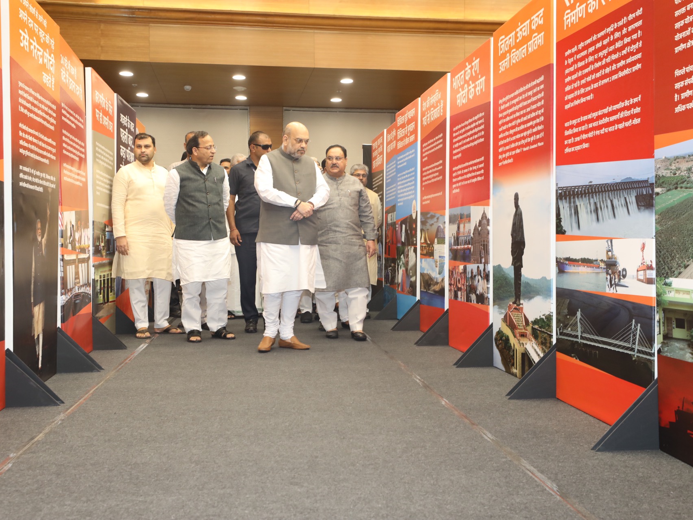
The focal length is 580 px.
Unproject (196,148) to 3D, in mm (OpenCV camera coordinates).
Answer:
(-1126, -838, 4352)

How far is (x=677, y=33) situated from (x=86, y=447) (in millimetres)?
2441

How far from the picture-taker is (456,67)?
13.3 feet

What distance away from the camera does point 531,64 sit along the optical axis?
2929 mm

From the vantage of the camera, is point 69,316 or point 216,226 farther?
point 216,226

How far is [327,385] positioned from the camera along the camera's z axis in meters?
3.00

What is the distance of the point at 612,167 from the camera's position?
2267 mm

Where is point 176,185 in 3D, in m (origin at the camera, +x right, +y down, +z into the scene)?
(-1.28, -0.56, 4.38)

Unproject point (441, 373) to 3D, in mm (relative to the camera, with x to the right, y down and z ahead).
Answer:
(534, 638, 3267)

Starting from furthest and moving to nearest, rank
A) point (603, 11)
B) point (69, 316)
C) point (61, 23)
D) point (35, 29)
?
point (61, 23) > point (69, 316) > point (35, 29) > point (603, 11)

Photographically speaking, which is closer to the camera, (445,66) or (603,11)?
(603,11)

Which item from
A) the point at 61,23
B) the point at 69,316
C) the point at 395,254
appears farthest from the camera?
the point at 61,23

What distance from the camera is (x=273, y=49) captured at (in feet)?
26.2

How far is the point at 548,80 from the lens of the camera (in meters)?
2.75

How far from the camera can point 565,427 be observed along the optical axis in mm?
2280

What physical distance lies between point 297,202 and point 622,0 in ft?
7.52

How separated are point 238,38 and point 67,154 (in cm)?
498

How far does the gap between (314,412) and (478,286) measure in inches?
61.9

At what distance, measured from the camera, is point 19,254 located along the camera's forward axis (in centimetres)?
265

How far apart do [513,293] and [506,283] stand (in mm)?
109

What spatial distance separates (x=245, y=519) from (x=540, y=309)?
6.11 ft

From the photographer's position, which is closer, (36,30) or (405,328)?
(36,30)

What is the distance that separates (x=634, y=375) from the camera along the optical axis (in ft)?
7.08
